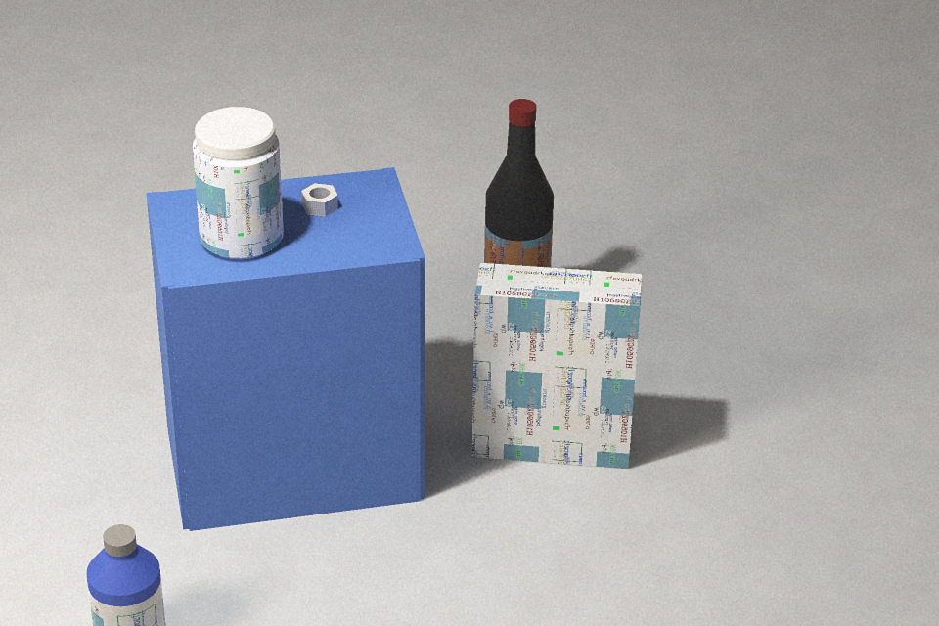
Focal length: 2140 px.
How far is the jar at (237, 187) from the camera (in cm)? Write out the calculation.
Physical size ≈ 14.4 cm
Endpoints: (234, 107), (241, 258)
Apparent size = √((241 − 234)² + (258 − 107)²) = 151 px
Depth = focal length × physical size / apparent size = 2140 × 14.4 / 151 = 204.1 cm
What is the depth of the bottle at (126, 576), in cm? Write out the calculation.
Physical size ≈ 6.7 cm
Endpoints: (87, 580), (159, 573)
Apparent size = √((159 − 87)² + (580 − 573)²) = 72 px
Depth = focal length × physical size / apparent size = 2140 × 6.7 / 72 = 199.1 cm
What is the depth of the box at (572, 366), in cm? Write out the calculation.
Physical size ≈ 16.7 cm
Endpoints: (474, 360), (635, 371)
Apparent size = √((635 − 474)² + (371 − 360)²) = 161 px
Depth = focal length × physical size / apparent size = 2140 × 16.7 / 161 = 222.0 cm
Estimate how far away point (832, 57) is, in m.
3.013
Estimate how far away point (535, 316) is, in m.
2.178
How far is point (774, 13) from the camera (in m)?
3.117
